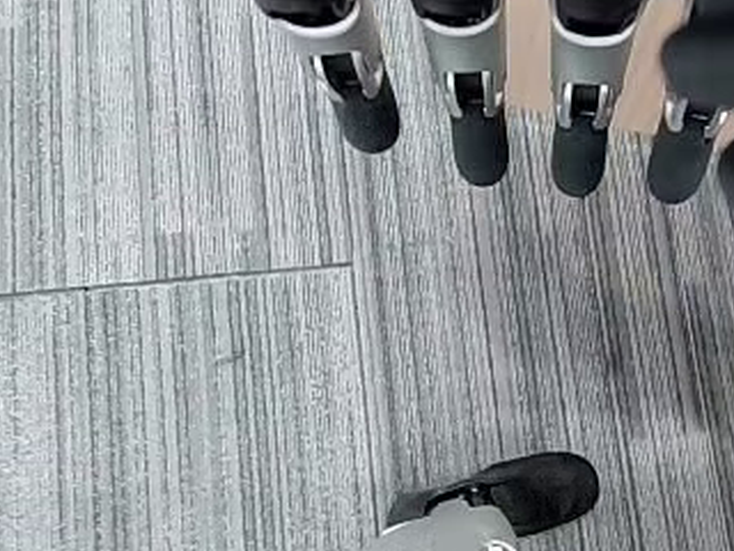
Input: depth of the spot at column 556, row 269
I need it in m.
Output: 0.644
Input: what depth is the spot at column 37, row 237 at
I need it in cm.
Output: 71.3
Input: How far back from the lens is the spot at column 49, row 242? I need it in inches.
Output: 28.0
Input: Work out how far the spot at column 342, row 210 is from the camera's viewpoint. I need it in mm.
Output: 684
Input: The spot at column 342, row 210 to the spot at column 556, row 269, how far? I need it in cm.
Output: 20.1
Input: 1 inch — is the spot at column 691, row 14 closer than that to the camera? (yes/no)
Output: no
